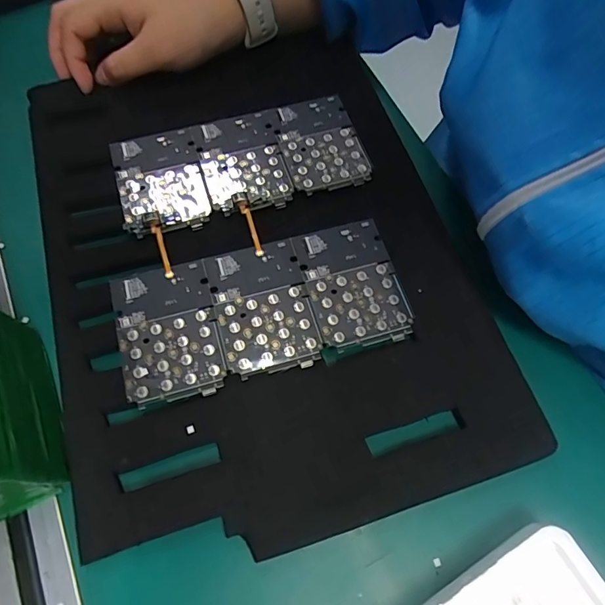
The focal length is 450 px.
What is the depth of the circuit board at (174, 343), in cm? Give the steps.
Edge pixels: (155, 269), (178, 399)
Actual span ≈ 7.6 cm
Apparent span = √((178 - 155)² + (399 - 269)²) = 132 px
Distance from the camera = focal length · actual span / apparent span = 450 · 7.6 / 132 = 25.9 cm
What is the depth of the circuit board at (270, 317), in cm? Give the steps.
Edge pixels: (247, 248), (276, 371)
Actual span ≈ 7.4 cm
Apparent span = √((276 - 247)² + (371 - 248)²) = 126 px
Distance from the camera = focal length · actual span / apparent span = 450 · 7.4 / 126 = 26.4 cm
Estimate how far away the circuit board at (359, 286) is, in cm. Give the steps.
Edge pixels: (334, 226), (371, 345)
Actual span ≈ 7.5 cm
Apparent span = √((371 - 334)² + (345 - 226)²) = 125 px
Distance from the camera = focal length · actual span / apparent span = 450 · 7.5 / 125 = 27.0 cm
